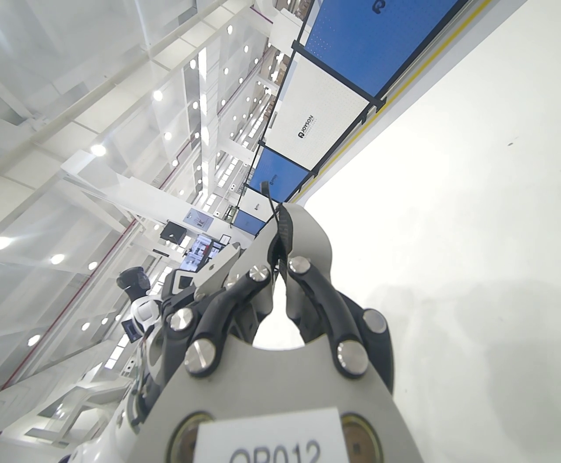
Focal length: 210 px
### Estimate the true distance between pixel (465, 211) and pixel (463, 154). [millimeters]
78 mm

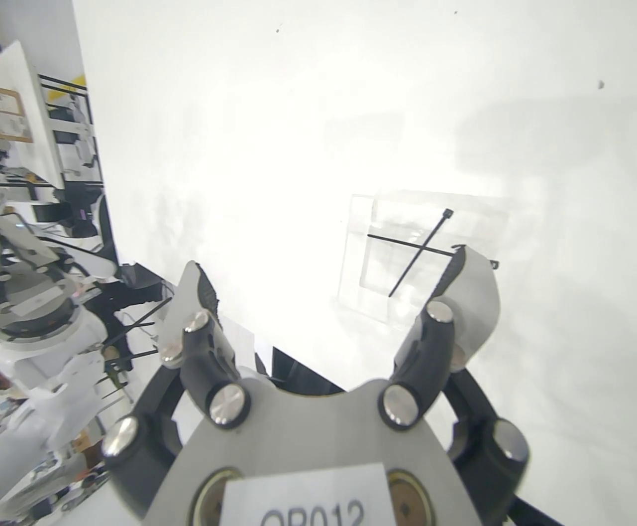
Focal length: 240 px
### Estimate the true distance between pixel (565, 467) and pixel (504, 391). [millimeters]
63 mm

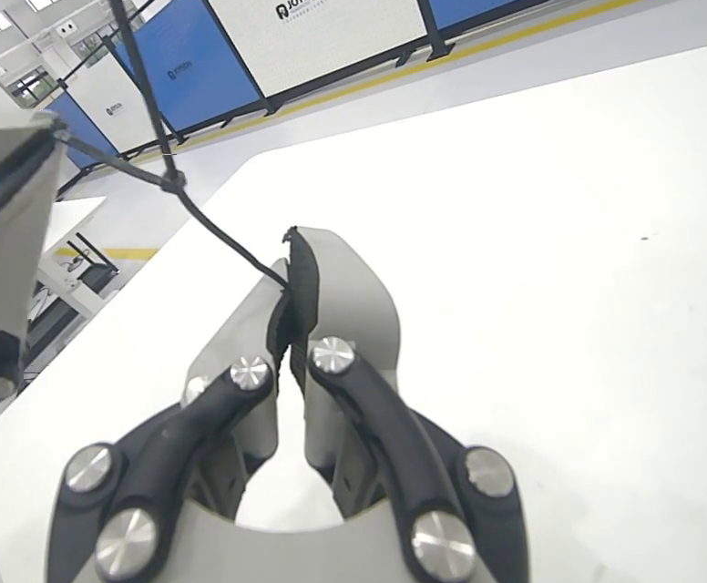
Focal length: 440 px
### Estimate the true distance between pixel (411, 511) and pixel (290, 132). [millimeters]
2633 mm

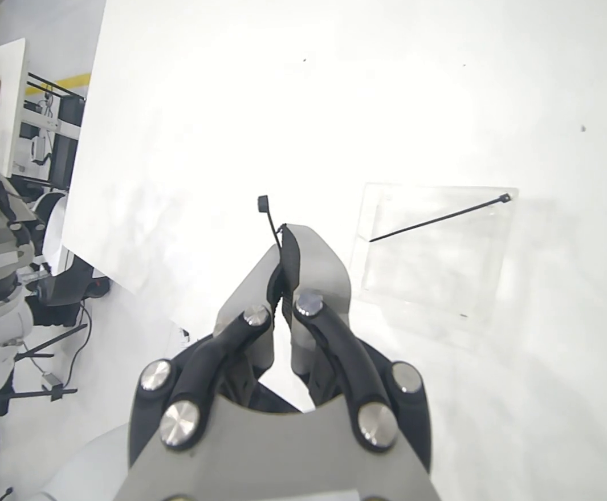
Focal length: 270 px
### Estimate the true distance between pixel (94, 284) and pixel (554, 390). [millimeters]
2065 mm

